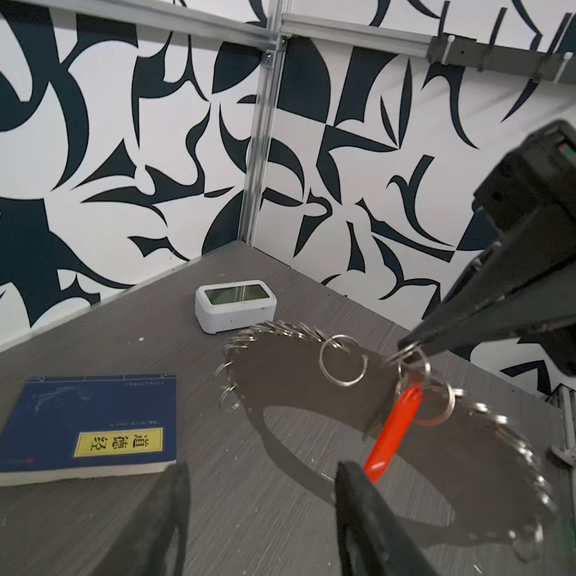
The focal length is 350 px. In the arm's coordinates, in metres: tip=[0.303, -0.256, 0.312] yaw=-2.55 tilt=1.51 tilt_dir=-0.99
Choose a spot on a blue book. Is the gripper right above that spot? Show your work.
Blue book: pixel (89, 424)
Where the gripper would land: below the image
Gap right in the image: about -0.155 m
Gap up in the image: about 0.221 m
Image right, in the arm's axes = (cos(yaw), sin(yaw)) = (cos(-2.55), sin(-2.55)) = (-0.830, -0.558)
Image up, in the arm's axes = (-sin(yaw), cos(yaw)) = (0.558, -0.830)
Move = gap right * image right + gap up * image up = -0.155 * (-0.830, -0.558) + 0.221 * (0.558, -0.830) = (0.252, -0.097) m
Goal = tip + move = (0.303, -0.256) + (0.252, -0.097) = (0.555, -0.353) m
Distance to move = sqrt(0.252^2 + (-0.097)^2) = 0.270 m
Lined up (within 0.02 m)? 0.270 >= 0.02, so no
